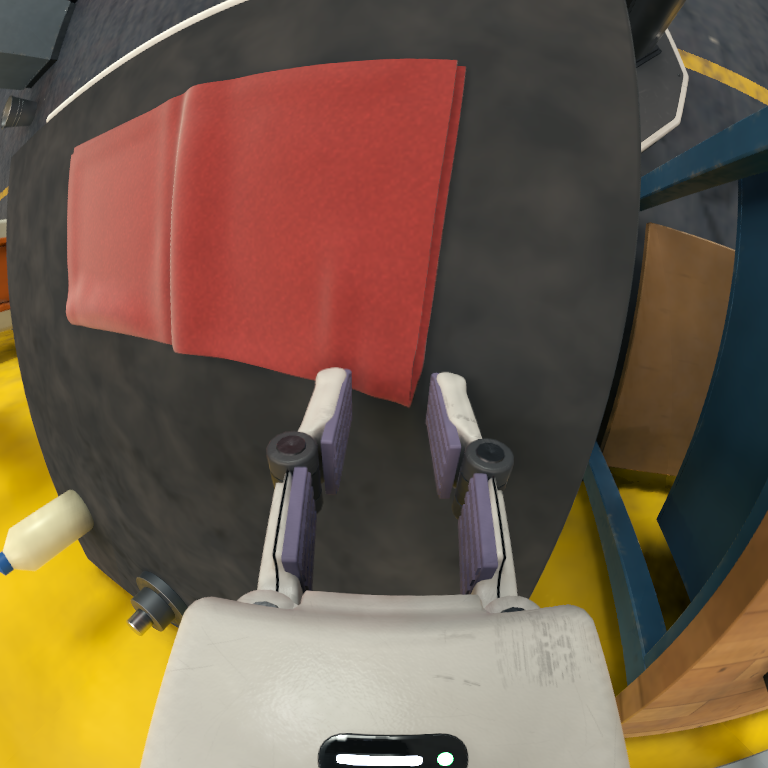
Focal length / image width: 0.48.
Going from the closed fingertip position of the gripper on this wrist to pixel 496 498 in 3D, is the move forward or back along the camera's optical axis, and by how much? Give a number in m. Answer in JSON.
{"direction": "back", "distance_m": 0.048}

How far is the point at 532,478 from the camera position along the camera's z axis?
0.154 meters

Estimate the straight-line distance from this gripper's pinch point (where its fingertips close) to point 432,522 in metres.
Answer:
0.076

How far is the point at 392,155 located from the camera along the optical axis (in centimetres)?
12.7

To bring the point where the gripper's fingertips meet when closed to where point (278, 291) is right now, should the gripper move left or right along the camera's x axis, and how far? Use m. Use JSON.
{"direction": "left", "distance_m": 0.051}

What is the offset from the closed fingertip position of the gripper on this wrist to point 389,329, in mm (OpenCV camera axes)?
(0, -35, 14)

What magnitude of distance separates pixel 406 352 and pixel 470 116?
10.2 centimetres

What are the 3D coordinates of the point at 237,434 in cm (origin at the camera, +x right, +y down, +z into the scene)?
(-8.5, 2.9, 20.0)

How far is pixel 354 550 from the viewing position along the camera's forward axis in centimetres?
20.1

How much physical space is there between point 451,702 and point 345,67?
0.199 meters

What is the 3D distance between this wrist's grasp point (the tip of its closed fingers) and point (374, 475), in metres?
0.055

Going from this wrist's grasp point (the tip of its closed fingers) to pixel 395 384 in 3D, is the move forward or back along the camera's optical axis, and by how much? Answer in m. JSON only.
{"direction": "forward", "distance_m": 0.020}

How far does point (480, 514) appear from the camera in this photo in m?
0.083

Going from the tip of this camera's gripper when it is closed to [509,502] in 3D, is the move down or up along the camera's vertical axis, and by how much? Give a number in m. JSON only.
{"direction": "down", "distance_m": 0.044}

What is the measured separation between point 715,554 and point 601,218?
1.630 ft

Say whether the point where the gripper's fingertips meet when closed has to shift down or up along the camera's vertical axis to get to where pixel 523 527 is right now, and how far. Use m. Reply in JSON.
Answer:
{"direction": "down", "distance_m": 0.059}

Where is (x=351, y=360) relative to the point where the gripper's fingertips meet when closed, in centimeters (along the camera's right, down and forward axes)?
(-1.6, -2.3, 2.4)

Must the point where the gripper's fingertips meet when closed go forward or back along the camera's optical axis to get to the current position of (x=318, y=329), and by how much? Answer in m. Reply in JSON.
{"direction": "forward", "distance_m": 0.024}

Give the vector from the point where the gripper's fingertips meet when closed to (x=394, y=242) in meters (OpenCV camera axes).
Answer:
(0.002, -0.069, 0.003)

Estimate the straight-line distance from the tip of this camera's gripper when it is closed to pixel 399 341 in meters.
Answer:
0.034
